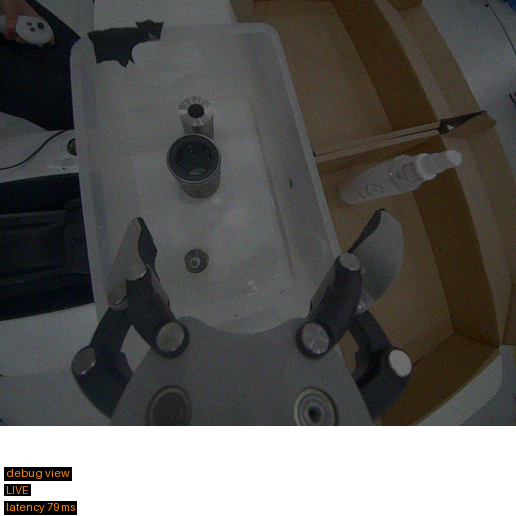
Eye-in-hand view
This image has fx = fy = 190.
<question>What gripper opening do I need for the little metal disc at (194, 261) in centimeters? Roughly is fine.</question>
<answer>Best guess: 2 cm.</answer>
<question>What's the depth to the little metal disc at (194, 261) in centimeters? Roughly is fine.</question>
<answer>It's roughly 19 cm from the lens.</answer>
